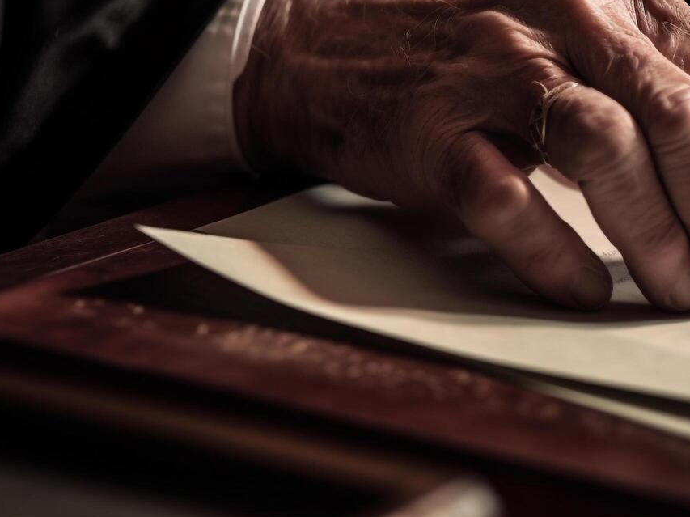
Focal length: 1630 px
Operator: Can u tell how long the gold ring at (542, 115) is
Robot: 0.7 inches
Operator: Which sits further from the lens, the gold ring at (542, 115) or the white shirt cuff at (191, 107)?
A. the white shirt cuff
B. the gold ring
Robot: A. the white shirt cuff
